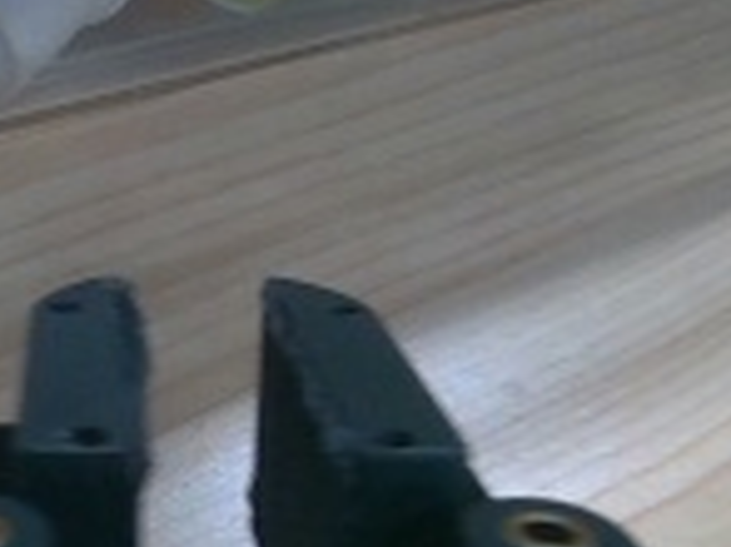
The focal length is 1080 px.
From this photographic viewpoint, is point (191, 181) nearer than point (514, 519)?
No

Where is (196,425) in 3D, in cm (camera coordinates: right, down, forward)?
(-2.6, 2.3, 16.3)

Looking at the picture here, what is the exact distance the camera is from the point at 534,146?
23.4 centimetres

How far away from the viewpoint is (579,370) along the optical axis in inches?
7.70

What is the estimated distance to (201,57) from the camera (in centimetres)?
21.4

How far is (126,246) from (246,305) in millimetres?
23

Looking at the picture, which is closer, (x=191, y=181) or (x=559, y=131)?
(x=191, y=181)

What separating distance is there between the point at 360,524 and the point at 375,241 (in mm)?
122

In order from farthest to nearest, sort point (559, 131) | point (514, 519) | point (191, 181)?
point (559, 131) > point (191, 181) > point (514, 519)

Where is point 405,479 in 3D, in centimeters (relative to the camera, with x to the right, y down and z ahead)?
(0.3, 1.6, 8.3)

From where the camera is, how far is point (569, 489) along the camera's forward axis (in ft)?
0.58

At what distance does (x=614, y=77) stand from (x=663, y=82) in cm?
1.2

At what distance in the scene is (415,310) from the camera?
19.3 centimetres

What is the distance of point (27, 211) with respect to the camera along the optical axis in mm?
180

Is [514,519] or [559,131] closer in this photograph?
[514,519]

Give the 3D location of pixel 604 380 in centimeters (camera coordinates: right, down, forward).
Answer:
(3.9, 1.9, 19.6)

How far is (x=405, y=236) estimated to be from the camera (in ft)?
0.67

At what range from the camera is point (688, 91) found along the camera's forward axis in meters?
0.26

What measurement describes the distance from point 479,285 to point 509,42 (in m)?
0.08

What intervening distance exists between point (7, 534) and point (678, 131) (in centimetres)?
20.7

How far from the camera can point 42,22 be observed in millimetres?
170

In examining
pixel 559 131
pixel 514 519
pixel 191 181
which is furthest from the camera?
pixel 559 131
